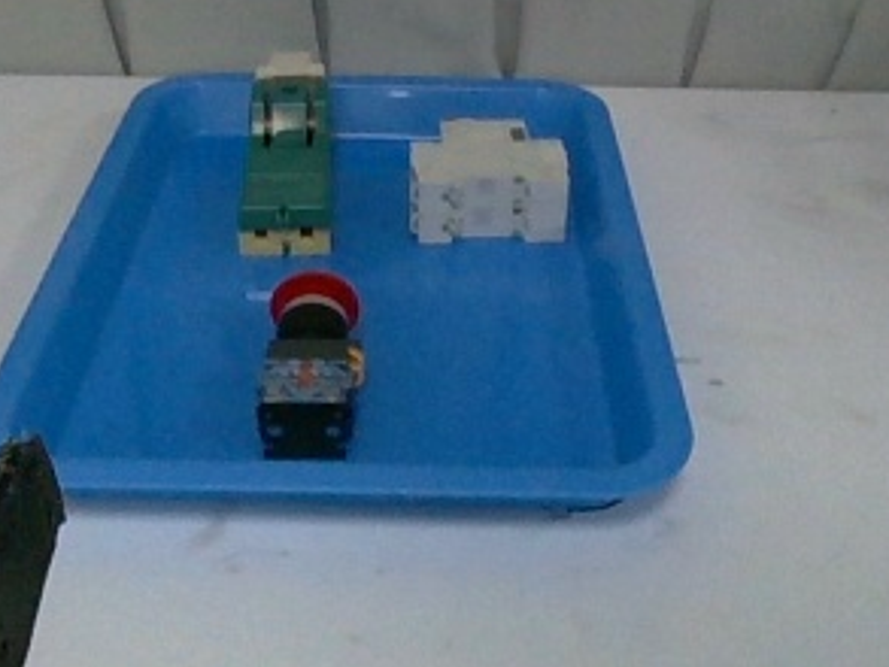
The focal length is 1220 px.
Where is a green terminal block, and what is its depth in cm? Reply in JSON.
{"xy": [286, 162], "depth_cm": 62.1}
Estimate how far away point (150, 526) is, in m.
0.438
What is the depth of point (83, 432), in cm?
48.2
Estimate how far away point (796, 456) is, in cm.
47.8
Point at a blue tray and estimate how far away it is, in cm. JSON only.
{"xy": [523, 383], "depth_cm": 51.4}
